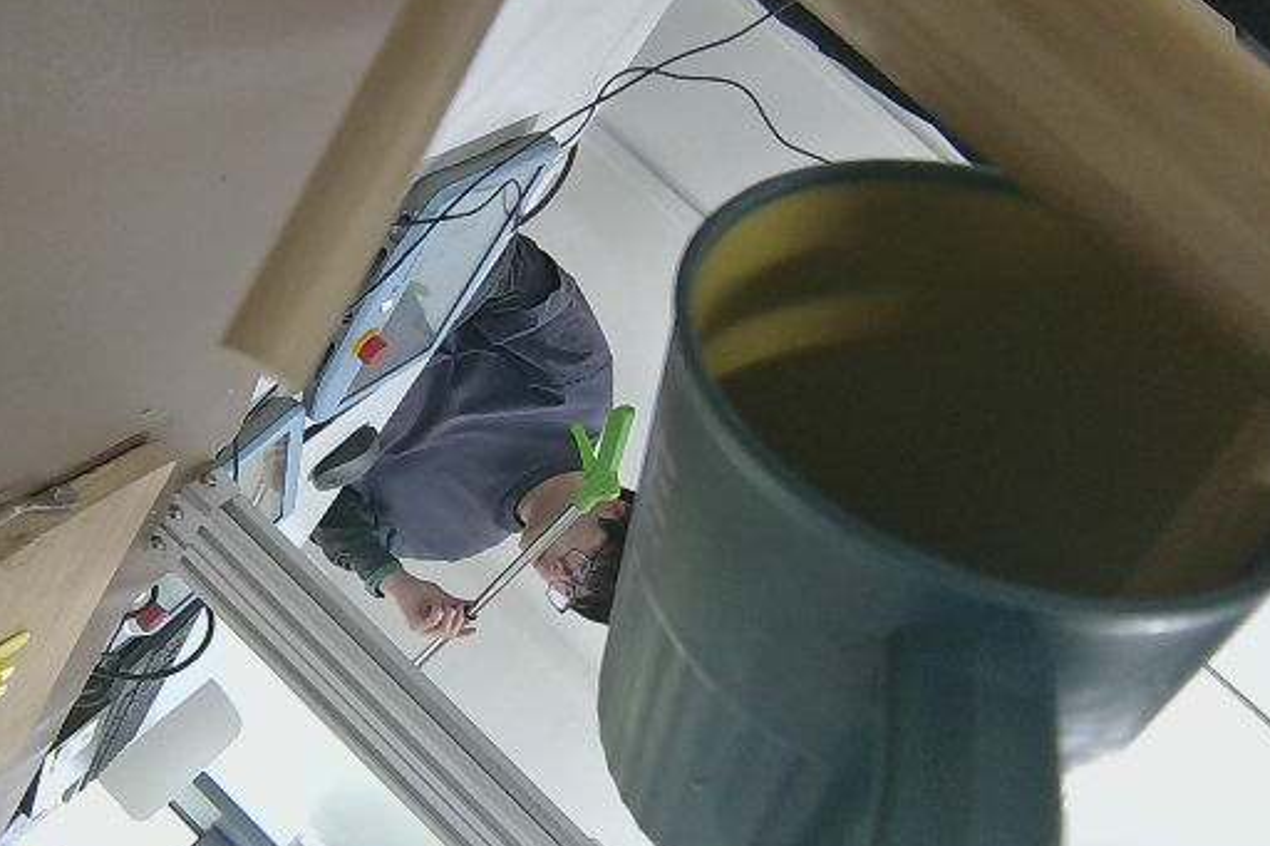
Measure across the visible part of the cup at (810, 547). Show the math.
Actual size ≈ 6.5 cm
Opposite edges: (650, 438), (1107, 751)
Size in pixels = √((1107 − 650)² + (751 − 438)²) = 554 px
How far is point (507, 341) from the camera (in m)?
1.74
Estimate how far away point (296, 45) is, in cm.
39.4
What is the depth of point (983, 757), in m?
0.12
